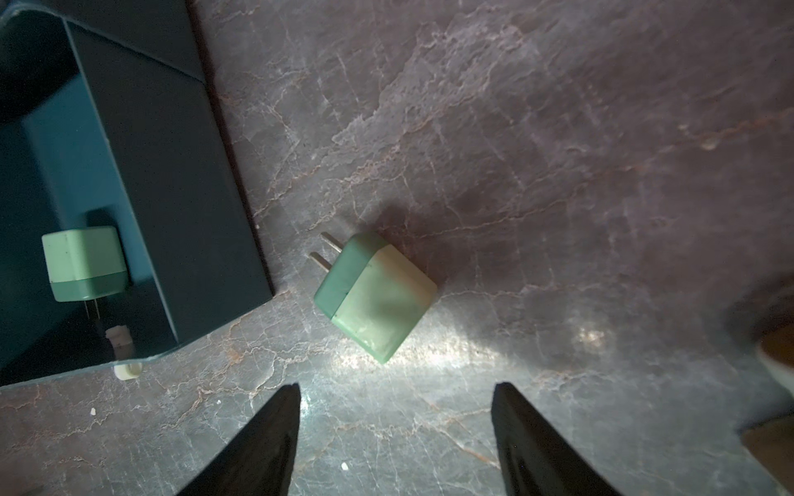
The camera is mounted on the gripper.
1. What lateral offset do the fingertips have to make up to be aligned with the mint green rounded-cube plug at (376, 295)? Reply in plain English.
The horizontal offset in the image from the tool tip to the mint green rounded-cube plug at (376, 295) is 0.8 cm left.
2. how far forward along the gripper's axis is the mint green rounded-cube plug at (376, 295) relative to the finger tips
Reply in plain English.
The axial distance from the jaws to the mint green rounded-cube plug at (376, 295) is 3.8 cm.
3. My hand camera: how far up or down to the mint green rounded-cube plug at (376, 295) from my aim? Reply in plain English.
In the end effector frame, the vertical misalignment between the approach axis and the mint green rounded-cube plug at (376, 295) is 1.4 cm up.
